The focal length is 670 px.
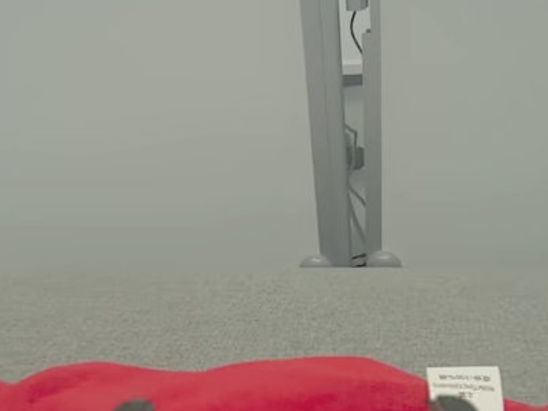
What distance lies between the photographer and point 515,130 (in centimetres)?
68.9

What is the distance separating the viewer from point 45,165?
813 millimetres

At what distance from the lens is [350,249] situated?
78.2 cm

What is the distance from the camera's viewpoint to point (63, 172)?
0.810 meters

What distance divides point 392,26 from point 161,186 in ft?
0.974

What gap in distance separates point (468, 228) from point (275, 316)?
419 millimetres

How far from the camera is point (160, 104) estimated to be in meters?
0.756

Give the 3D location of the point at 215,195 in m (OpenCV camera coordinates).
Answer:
(-0.066, -0.009, 0.778)

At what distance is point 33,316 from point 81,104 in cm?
41.6

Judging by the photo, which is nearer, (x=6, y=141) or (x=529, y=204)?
(x=529, y=204)

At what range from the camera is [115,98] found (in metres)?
0.765

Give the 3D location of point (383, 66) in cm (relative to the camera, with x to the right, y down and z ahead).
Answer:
(10.6, -13.2, 70.3)

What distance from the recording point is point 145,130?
0.769 m

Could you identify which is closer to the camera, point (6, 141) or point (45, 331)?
point (45, 331)

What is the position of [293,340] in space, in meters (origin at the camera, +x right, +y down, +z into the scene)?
(0.009, 0.068, 0.339)

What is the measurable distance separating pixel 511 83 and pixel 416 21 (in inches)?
4.25

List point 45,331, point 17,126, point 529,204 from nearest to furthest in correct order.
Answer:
point 45,331
point 529,204
point 17,126

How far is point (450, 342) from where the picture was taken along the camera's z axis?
327 millimetres

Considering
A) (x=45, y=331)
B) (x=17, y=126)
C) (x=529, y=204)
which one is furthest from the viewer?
(x=17, y=126)

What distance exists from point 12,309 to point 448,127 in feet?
1.523

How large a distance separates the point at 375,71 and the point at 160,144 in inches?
9.47

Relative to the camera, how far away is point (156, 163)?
30.73 inches
